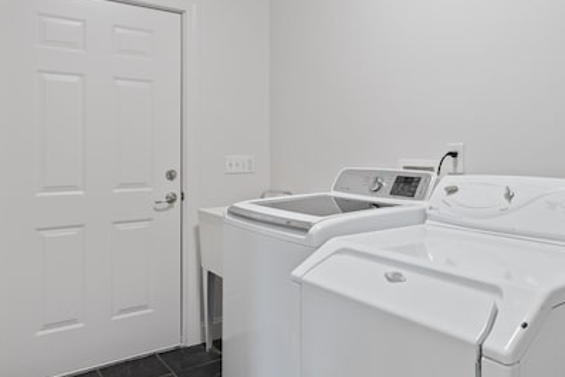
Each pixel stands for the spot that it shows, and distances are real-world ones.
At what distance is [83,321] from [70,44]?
144cm

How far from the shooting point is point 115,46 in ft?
8.45

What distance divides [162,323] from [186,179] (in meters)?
0.84

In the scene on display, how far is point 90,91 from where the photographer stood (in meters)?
2.53

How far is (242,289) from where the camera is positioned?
1.71 metres

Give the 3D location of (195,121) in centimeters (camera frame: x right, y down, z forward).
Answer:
(-51, -41, 280)

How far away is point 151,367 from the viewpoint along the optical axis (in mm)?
2628

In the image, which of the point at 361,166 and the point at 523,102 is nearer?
the point at 523,102

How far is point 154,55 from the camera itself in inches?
106

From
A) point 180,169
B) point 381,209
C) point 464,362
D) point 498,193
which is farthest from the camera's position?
point 180,169

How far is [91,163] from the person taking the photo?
2567 millimetres

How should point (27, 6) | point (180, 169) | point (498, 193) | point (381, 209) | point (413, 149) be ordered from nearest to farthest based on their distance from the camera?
point (498, 193) < point (381, 209) < point (413, 149) < point (27, 6) < point (180, 169)

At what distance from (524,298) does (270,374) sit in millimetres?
983

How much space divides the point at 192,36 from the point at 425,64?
1488 mm

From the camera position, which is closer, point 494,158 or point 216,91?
point 494,158

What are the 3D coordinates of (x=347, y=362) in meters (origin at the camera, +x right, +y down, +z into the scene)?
(0.15, 0.39, 1.06)

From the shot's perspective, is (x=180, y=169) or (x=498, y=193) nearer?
(x=498, y=193)

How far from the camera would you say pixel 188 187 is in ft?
9.21

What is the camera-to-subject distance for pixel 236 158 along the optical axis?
9.78ft

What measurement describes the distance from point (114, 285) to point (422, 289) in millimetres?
2120

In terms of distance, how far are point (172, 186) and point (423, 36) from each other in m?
1.69

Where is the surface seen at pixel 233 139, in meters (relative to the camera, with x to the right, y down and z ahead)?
(-0.30, -0.32, 2.96)

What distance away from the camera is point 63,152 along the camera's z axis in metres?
2.49
